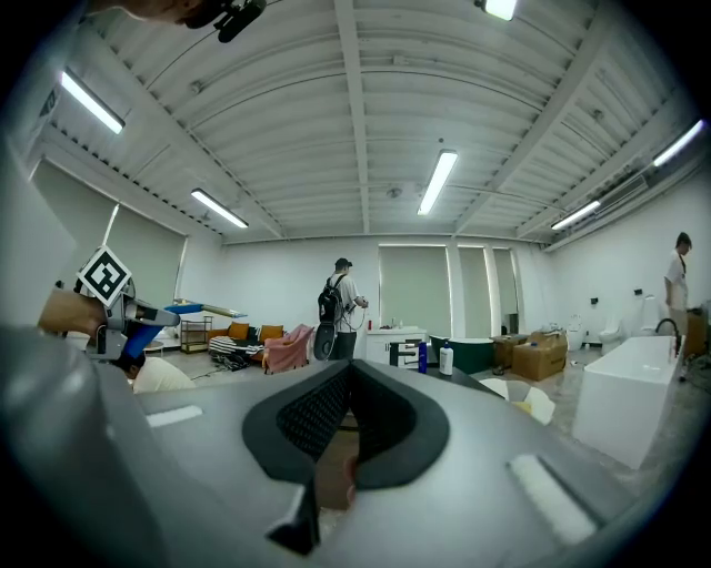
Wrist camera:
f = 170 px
1. How far away does pixel 199,323 sit from the point where this was shot (meters)? Return JSON.
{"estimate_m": 2.99}
2. Work out which of pixel 451,347 and pixel 426,249 is closer to the camera. Return JSON.
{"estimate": "pixel 451,347"}
3. Tell me the distance from the viewpoint to pixel 398,240. I need it in meters. Return JSON.
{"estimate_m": 3.49}
4. Could you tell me how far apart pixel 199,323 and pixel 463,260 really are (meters)? Return JSON.
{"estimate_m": 6.14}
5. Let me know the depth of pixel 463,260. I need it in meters. Return JSON.
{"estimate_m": 3.33}
